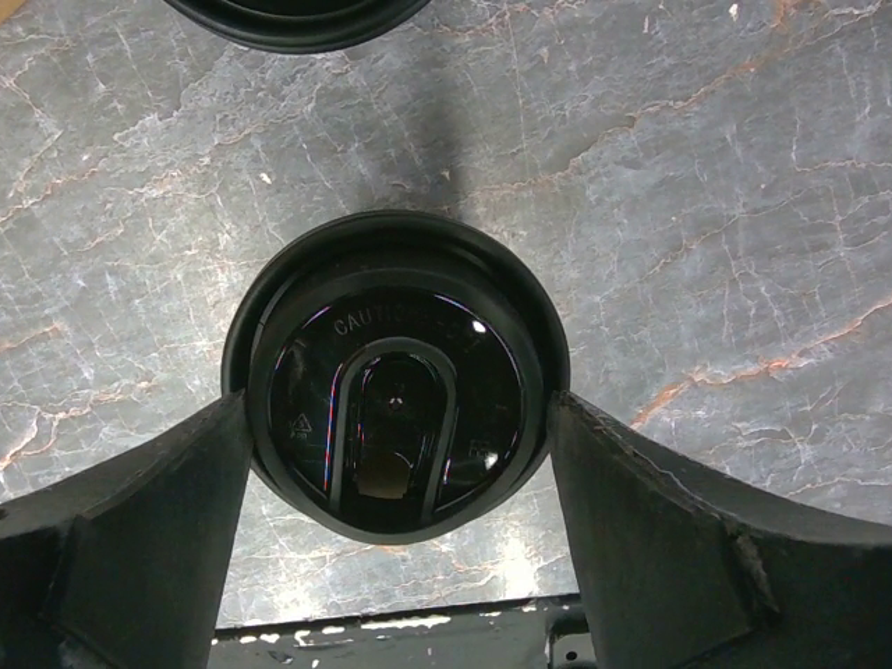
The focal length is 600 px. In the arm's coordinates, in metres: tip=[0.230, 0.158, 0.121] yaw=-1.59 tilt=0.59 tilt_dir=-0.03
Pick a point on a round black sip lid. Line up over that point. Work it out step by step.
Round black sip lid: pixel (397, 347)
Where the gripper would land: (399, 404)
Error right in the picture ~ 0.000 m
Error up in the picture ~ 0.017 m
Picture right, in the arm's axes = (cos(yaw), sin(yaw)) = (cos(-1.59), sin(-1.59)) = (-0.019, -1.000)
Picture up, in the arm's axes = (-sin(yaw), cos(yaw)) = (1.000, -0.019)
Move = error right * picture right + error up * picture up = 0.000 * (-0.019, -1.000) + 0.017 * (1.000, -0.019) = (0.017, 0.000) m
New position = tip + move = (0.230, 0.158) + (0.017, 0.000) = (0.247, 0.158) m
Length of the move = sqrt(0.017**2 + 0.000**2) = 0.017 m
Lined up before moving (within 0.02 m)? 0.017 < 0.02, so yes
